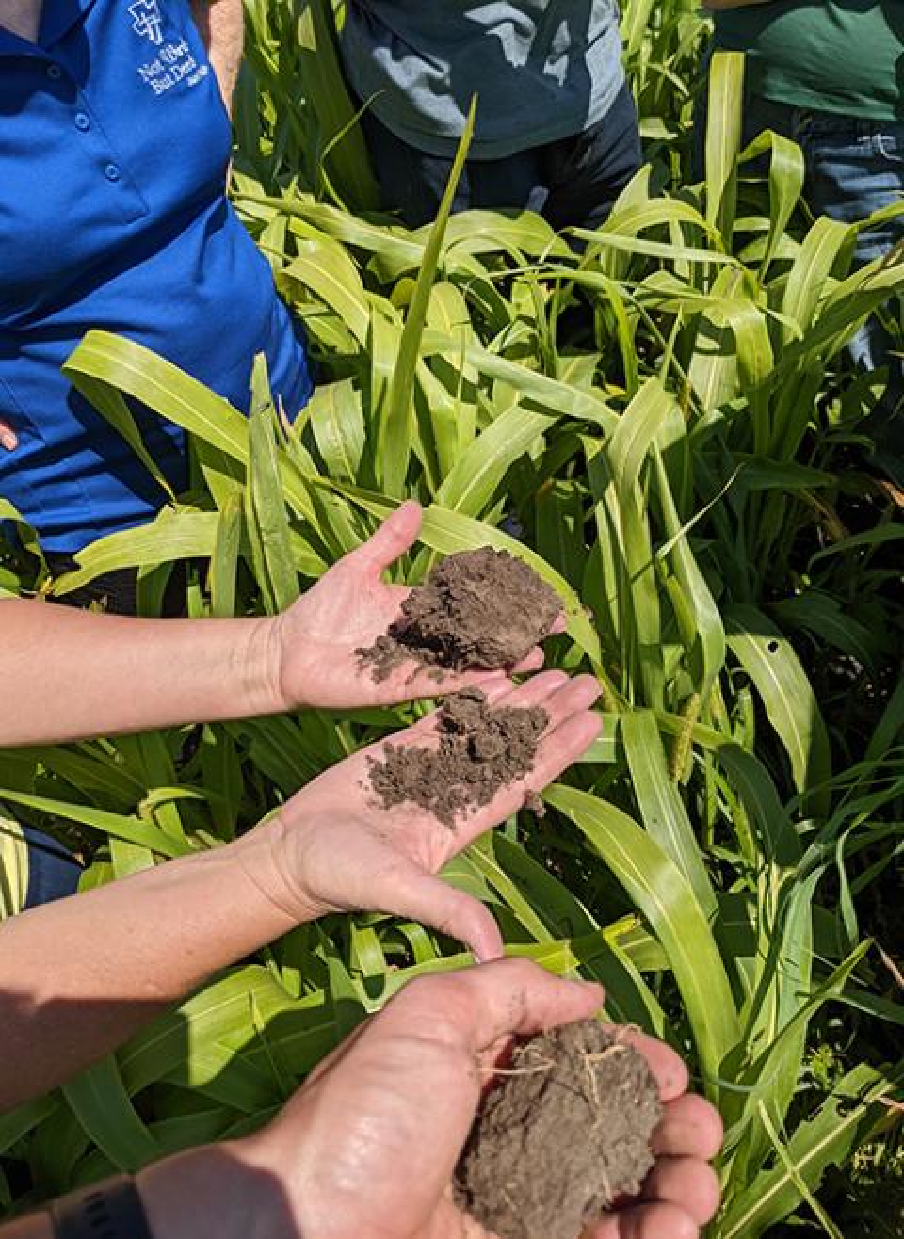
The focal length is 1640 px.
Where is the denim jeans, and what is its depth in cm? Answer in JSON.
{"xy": [515, 176], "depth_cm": 201.7}
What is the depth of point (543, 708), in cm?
143.2
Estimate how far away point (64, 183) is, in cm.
145.6
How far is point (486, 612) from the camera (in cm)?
141.3
